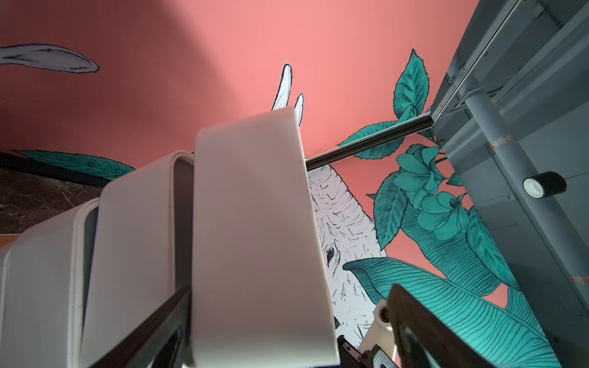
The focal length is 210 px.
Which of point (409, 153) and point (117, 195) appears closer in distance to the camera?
point (117, 195)

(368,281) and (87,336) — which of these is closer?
(87,336)

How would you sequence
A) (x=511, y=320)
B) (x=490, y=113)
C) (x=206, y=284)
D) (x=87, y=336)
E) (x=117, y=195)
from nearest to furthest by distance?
(x=206, y=284), (x=87, y=336), (x=117, y=195), (x=511, y=320), (x=490, y=113)

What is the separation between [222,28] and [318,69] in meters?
0.204

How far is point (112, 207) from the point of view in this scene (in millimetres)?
133

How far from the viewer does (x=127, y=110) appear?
402 mm

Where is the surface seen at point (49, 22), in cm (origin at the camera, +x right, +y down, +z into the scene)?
(-30.5, -18.6, 26.2)

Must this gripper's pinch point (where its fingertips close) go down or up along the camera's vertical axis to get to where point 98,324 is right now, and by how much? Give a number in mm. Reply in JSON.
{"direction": "down", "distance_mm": 22}

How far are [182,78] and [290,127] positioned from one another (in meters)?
0.363

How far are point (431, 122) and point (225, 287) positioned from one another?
820 mm

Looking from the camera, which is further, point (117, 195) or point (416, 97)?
point (416, 97)

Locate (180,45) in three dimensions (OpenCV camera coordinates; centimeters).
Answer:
(-17.3, -19.8, 32.9)

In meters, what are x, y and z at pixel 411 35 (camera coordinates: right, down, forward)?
(0.256, -0.282, 0.432)

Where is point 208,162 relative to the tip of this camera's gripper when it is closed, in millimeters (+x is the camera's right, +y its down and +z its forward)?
(-41, -58, 10)

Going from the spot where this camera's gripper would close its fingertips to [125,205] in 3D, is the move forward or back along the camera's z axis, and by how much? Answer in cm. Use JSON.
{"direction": "forward", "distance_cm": 3.4}

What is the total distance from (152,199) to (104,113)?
1.328ft

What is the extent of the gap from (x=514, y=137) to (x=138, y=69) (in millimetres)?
2667

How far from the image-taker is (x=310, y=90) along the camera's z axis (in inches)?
19.14

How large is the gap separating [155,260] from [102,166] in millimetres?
575

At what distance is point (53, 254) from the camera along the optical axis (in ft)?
0.403

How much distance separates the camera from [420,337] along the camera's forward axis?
0.239 ft

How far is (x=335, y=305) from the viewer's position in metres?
0.663

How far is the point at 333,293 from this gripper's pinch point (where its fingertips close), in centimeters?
66.8

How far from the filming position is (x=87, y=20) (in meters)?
0.271

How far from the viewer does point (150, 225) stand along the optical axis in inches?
4.64

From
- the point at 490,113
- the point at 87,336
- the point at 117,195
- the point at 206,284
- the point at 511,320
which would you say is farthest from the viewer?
the point at 490,113

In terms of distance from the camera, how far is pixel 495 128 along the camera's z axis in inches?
73.64
